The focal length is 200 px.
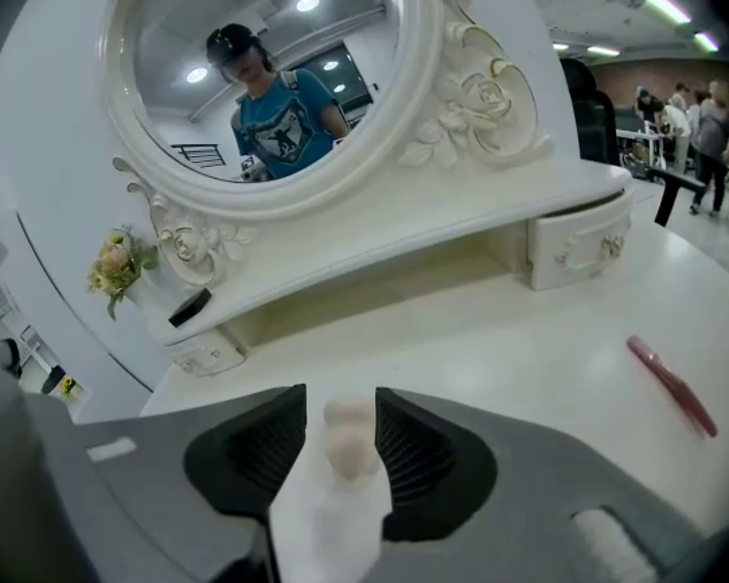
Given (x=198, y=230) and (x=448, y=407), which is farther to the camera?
(x=198, y=230)

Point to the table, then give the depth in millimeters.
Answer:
(515, 341), 157 millimeters

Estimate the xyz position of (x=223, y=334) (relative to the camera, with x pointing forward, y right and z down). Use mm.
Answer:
(245, -199, 63)

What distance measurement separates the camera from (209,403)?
221mm

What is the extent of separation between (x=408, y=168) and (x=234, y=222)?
26.5 cm

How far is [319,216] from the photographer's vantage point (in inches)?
10.62

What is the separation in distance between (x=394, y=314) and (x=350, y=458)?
0.16 meters

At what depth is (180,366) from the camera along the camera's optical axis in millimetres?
247

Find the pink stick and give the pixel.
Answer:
(671, 385)

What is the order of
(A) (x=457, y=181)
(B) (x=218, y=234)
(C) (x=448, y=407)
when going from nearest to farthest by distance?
(C) (x=448, y=407) → (A) (x=457, y=181) → (B) (x=218, y=234)

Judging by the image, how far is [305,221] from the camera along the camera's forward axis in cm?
27.3

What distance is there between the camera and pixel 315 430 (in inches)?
6.23

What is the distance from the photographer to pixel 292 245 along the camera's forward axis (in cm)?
29.5

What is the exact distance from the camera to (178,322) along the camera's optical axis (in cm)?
24.7

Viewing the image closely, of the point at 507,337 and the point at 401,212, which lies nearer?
the point at 507,337

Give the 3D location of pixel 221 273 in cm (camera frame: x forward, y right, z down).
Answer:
(31.8, -26.1, -3.2)

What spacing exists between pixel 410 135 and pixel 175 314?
0.43 meters

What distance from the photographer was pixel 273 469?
2.53 inches

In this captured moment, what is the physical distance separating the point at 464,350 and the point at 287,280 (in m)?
0.19
